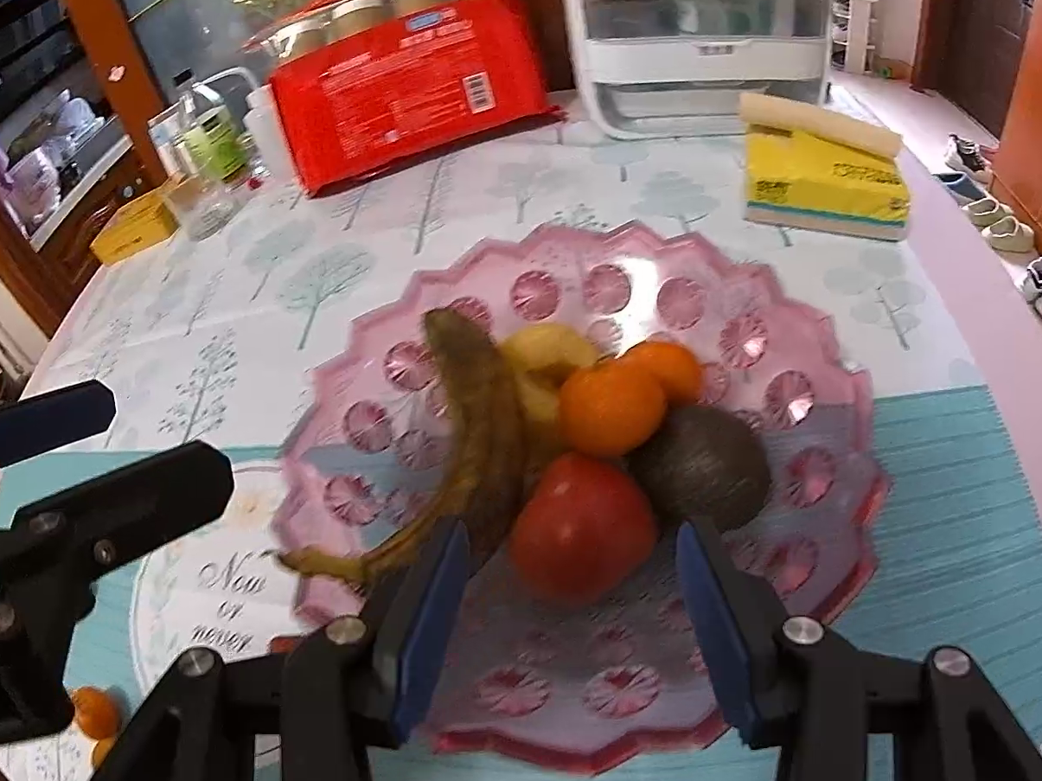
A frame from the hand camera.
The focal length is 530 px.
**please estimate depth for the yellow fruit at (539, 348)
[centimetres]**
25 centimetres

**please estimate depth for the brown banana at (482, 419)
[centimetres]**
21 centimetres

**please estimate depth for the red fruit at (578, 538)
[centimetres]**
20 centimetres

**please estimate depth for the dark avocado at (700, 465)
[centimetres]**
21 centimetres

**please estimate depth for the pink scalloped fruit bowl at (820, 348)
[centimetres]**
23 centimetres

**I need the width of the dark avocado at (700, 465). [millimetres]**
54 millimetres

